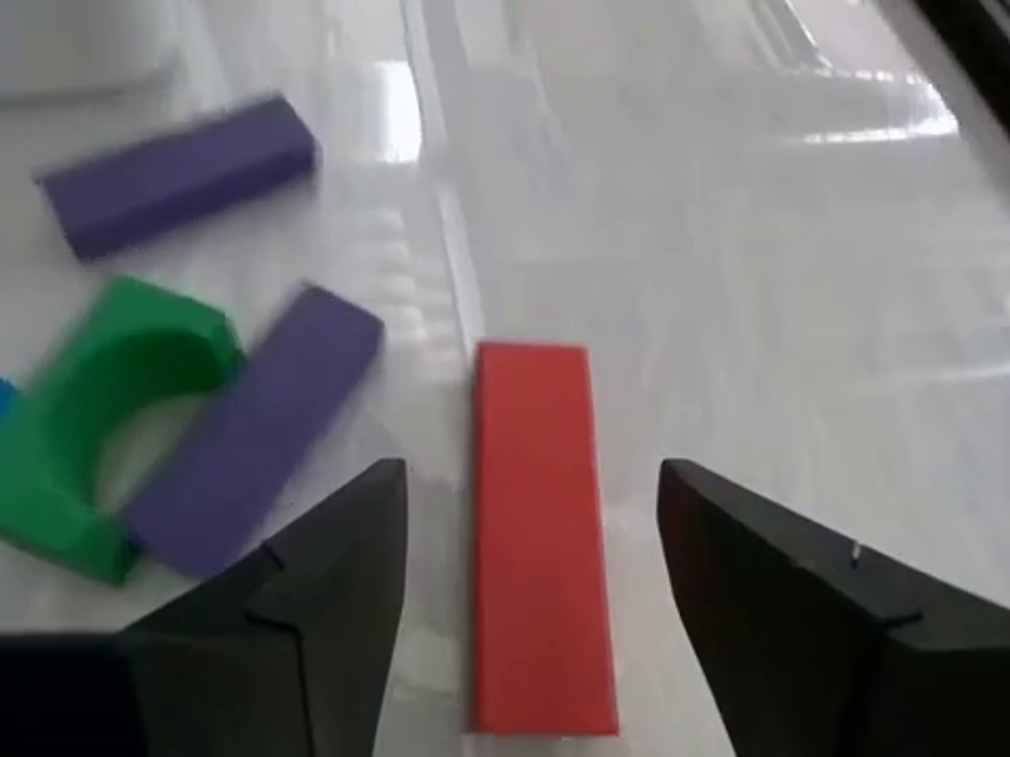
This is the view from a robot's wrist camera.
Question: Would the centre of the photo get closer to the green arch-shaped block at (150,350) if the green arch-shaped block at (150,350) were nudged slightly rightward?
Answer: Yes

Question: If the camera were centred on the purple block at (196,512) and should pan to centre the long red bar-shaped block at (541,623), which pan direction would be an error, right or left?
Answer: Left

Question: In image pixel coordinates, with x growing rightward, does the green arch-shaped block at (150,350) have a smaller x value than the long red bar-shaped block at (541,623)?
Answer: Yes

